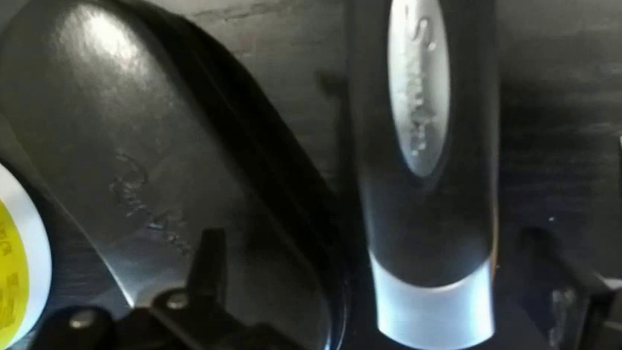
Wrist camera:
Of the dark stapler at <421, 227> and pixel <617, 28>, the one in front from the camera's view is the dark stapler at <421, 227>.
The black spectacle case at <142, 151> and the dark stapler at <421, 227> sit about 95 millimeters from each other.
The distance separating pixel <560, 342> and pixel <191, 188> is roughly 113 millimeters.
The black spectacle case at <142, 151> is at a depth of 176 millimeters.
